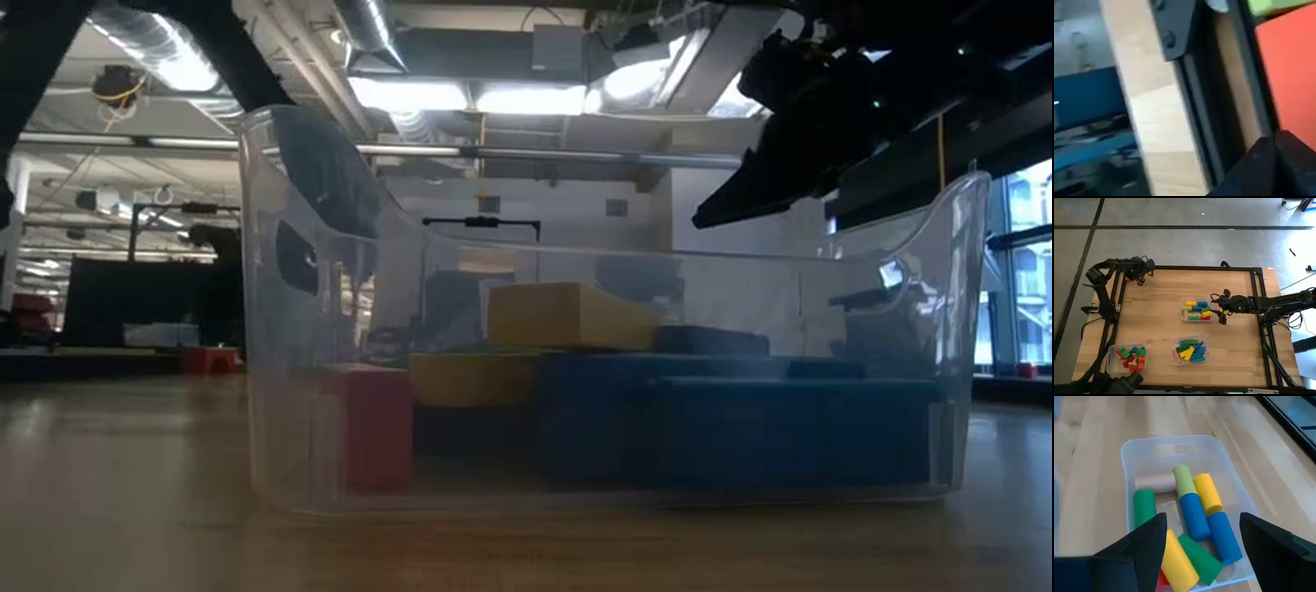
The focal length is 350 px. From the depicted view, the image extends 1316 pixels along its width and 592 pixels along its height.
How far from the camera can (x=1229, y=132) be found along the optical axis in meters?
0.192

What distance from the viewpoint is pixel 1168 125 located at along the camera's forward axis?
0.866 ft

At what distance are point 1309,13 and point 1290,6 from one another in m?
0.013

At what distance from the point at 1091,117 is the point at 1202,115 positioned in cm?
147.9

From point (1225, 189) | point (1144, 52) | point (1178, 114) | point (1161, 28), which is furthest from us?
point (1144, 52)

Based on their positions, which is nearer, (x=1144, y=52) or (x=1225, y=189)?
(x=1225, y=189)

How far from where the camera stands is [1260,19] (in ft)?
0.464

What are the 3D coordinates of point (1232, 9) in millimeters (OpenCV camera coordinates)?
(21, -39, 152)

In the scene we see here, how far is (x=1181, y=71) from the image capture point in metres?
0.197

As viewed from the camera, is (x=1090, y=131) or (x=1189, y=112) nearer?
(x=1189, y=112)

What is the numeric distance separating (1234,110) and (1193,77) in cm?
2.9

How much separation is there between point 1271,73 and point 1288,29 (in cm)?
1.9

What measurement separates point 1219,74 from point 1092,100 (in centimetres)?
151.2

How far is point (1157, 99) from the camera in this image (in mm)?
270

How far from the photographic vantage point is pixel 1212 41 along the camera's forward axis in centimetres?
18.6

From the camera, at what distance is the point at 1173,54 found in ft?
0.628

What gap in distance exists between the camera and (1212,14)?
0.585 ft

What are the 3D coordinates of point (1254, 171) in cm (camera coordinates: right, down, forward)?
(1.5, 1.6, 7.4)

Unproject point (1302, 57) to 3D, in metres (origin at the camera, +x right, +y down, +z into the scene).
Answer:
(0.041, -0.014, 0.116)

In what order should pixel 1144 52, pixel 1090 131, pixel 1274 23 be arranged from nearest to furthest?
pixel 1274 23 < pixel 1144 52 < pixel 1090 131

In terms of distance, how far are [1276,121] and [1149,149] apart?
0.565 feet

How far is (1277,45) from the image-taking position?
12.3 cm

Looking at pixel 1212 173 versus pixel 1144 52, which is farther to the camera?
pixel 1144 52
